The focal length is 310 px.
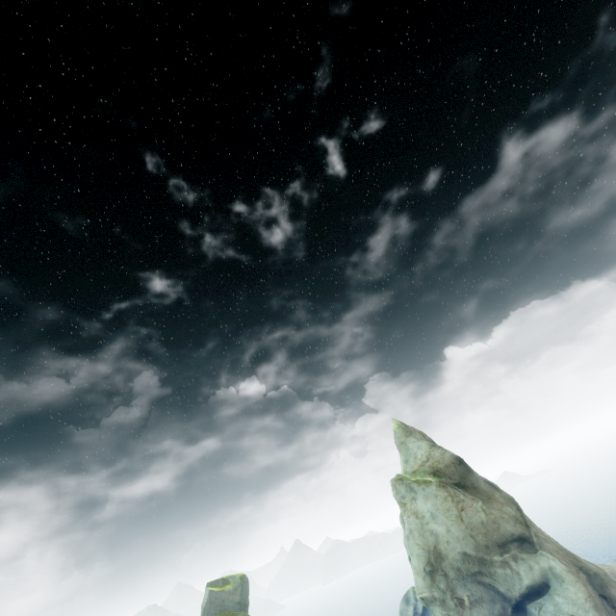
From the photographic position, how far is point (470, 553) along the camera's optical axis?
1150 inches

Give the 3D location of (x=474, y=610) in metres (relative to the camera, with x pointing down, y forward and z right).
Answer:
(27.04, 27.52, 14.92)

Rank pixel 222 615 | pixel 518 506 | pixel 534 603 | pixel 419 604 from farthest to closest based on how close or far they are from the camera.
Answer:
pixel 222 615 > pixel 419 604 > pixel 518 506 > pixel 534 603

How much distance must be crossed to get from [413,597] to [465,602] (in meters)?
21.2

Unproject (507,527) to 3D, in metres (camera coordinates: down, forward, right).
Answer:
(21.35, 29.91, 19.39)

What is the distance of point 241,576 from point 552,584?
145ft

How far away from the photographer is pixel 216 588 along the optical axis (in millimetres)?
48688

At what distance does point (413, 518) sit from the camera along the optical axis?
33.2 m

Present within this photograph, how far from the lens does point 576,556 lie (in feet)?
92.2

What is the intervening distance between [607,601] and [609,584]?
56.0 inches

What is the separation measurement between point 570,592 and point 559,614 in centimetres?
194

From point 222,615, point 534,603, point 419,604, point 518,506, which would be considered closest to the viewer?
point 534,603

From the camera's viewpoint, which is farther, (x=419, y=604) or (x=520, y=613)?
(x=419, y=604)

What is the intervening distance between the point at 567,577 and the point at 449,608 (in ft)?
33.9

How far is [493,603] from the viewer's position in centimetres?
2750

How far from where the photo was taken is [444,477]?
3472 centimetres

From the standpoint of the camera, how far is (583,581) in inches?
992

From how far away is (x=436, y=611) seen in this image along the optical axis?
2844cm

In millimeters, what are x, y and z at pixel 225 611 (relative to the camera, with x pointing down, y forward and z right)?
(46154, 46812, -12508)

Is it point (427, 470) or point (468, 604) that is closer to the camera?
point (468, 604)

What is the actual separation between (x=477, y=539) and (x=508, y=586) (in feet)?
12.1

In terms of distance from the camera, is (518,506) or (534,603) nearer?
(534,603)

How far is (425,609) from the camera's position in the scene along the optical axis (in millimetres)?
41438
